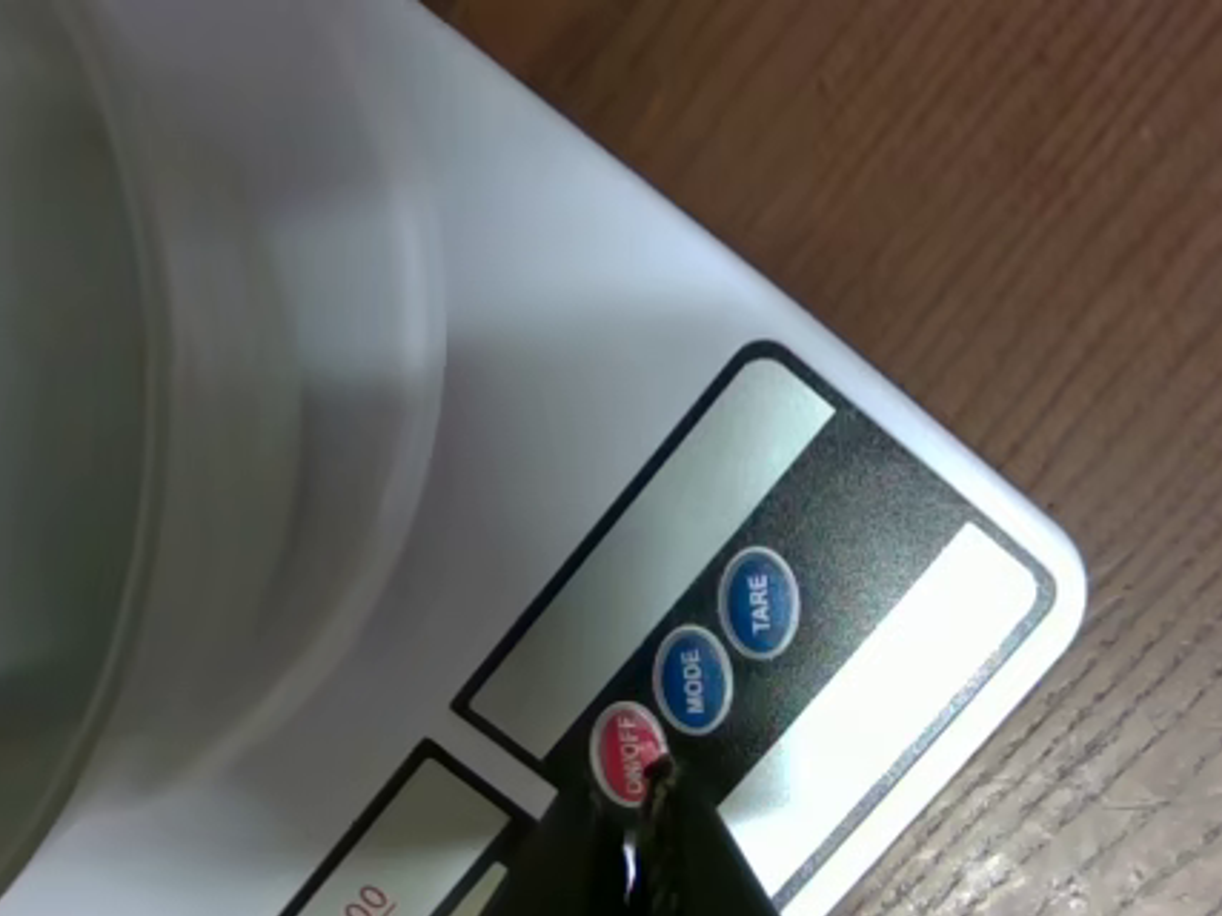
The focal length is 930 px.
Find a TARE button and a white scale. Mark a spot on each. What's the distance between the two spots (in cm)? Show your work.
TARE button: at (759, 591), depth ≈ 12.8 cm
White scale: at (716, 553), depth ≈ 12.7 cm
Difference in the image plane ≈ 0.8 cm
Depth difference = 12.8 - 12.7 = 0.1 cm
Total distance = sqrt(difference in the image plane^2 + depth difference^2) = sqrt(0.8^2 + 0.1^2) = 0.8 cm
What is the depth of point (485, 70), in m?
0.125
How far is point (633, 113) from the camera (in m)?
0.145
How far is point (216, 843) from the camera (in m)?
0.134
